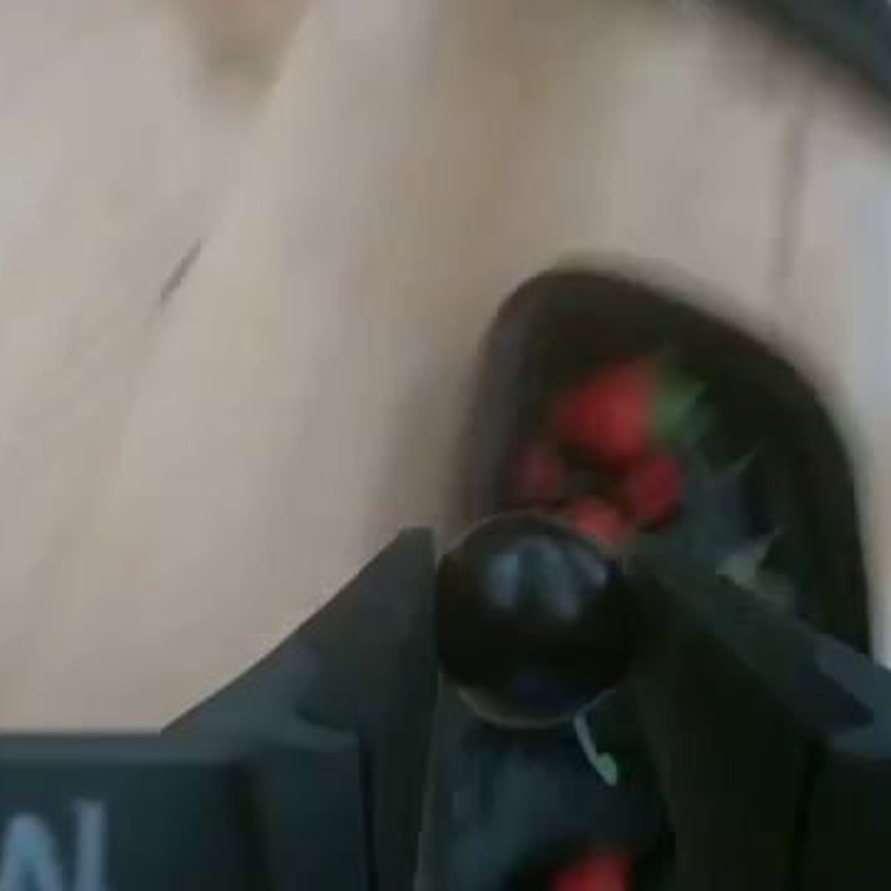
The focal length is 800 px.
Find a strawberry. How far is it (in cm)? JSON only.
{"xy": [627, 407], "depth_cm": 28.5}
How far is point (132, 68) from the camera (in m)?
0.26
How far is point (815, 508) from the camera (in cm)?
29.3
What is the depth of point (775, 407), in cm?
30.4
